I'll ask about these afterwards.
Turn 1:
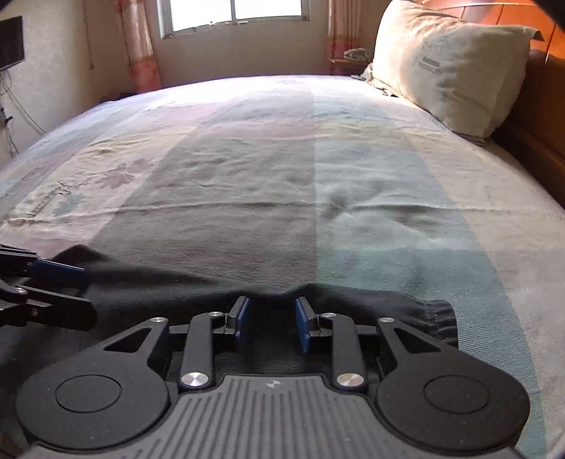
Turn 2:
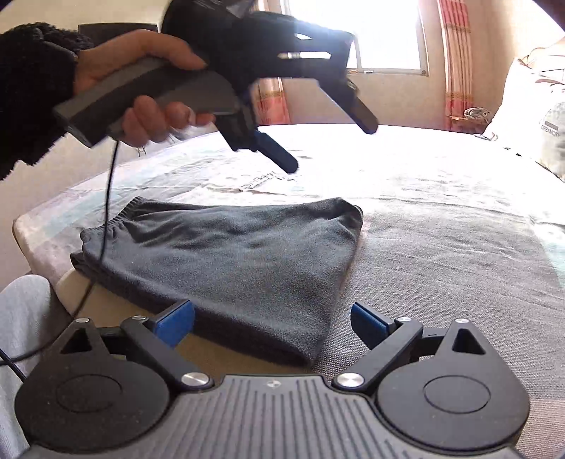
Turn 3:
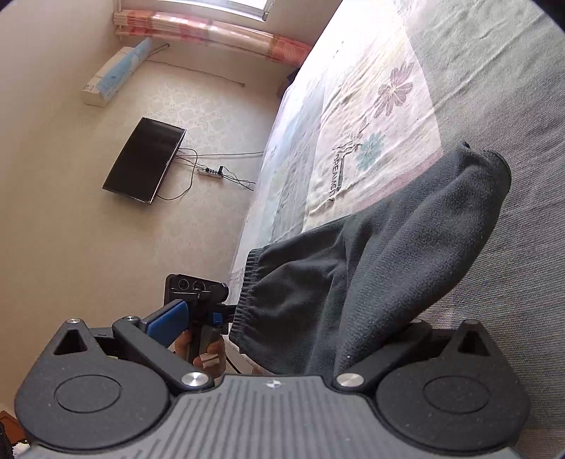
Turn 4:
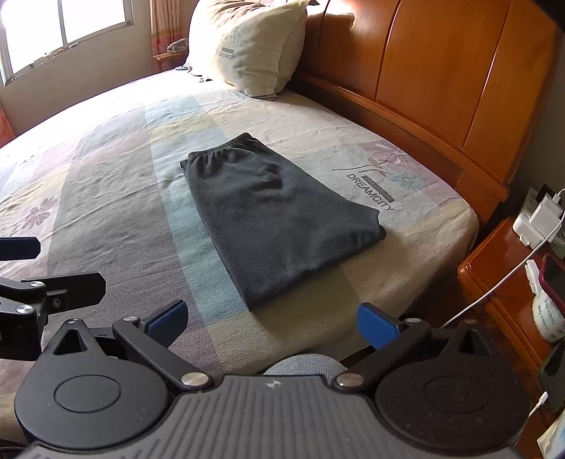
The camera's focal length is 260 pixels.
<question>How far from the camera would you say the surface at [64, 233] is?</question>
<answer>0.369 m</answer>
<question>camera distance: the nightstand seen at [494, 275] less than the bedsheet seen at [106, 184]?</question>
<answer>Yes</answer>
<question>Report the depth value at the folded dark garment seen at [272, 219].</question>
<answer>0.347 m</answer>
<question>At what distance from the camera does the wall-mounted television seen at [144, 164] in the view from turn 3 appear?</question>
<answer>1.762 m</answer>
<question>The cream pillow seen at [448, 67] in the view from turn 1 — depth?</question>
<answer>0.399 m</answer>
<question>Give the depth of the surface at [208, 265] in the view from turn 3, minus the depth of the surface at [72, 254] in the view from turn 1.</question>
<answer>1.664 m</answer>
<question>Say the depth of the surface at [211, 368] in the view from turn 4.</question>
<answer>0.244 m</answer>
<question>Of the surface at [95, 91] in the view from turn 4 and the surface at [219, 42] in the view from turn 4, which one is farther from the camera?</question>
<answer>The surface at [95, 91] in the view from turn 4</answer>
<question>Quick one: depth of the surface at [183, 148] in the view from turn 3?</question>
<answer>1.994 m</answer>
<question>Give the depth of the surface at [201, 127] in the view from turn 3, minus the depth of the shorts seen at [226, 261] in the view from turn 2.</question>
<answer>1.857 m</answer>
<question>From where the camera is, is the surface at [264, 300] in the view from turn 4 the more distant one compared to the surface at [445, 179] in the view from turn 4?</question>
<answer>No</answer>
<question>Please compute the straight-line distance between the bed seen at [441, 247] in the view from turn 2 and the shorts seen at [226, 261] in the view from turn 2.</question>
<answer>0.217 m</answer>
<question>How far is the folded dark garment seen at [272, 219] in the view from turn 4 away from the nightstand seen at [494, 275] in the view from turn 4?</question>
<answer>0.327 m</answer>
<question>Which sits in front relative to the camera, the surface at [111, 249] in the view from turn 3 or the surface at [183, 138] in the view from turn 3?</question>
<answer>The surface at [111, 249] in the view from turn 3</answer>
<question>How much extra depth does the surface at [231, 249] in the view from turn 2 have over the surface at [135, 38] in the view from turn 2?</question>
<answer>0.133 m</answer>
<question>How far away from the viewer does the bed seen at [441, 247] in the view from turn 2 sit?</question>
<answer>0.235 m</answer>
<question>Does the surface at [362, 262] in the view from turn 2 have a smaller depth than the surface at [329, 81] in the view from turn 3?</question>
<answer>Yes</answer>
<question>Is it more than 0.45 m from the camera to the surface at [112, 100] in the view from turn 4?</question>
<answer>Yes</answer>
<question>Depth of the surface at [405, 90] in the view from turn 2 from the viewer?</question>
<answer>1.901 m</answer>
